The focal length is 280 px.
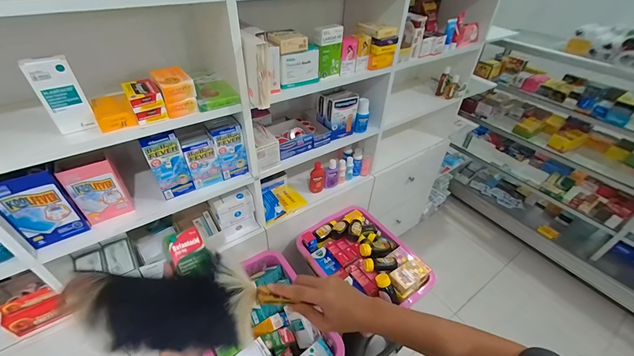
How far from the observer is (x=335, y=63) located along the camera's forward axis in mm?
756

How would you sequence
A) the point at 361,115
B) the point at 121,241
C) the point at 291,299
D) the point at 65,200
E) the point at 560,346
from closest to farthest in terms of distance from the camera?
the point at 291,299
the point at 65,200
the point at 121,241
the point at 361,115
the point at 560,346

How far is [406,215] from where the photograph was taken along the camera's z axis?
173.9 centimetres

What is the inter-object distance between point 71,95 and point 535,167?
221.5 cm

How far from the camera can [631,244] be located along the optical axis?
141.2 cm

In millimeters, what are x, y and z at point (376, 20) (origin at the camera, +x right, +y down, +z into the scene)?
(180, -479, 853)

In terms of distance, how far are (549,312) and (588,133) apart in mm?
995

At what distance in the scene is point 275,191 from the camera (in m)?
1.036

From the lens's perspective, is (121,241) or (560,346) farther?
(560,346)

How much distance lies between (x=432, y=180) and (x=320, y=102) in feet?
3.352

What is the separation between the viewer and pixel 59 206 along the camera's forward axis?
0.561 metres

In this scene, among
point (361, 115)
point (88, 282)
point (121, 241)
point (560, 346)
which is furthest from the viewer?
point (560, 346)

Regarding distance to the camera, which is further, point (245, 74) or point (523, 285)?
point (523, 285)

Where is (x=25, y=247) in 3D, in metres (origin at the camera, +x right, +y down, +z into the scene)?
(-0.568, 0.136, 0.546)

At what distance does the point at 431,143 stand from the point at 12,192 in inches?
57.77

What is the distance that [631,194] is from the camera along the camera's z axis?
138.1 cm

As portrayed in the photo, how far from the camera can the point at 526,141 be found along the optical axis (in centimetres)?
159.8

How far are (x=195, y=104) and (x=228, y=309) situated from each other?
43.1 cm

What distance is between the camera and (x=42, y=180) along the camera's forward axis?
0.527 m

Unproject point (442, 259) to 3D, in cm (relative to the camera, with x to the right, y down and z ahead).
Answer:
(79.2, 51.3, 177.0)

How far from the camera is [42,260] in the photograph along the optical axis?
1.883ft

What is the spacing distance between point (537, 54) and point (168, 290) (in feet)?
6.455

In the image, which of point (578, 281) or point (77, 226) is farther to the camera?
point (578, 281)
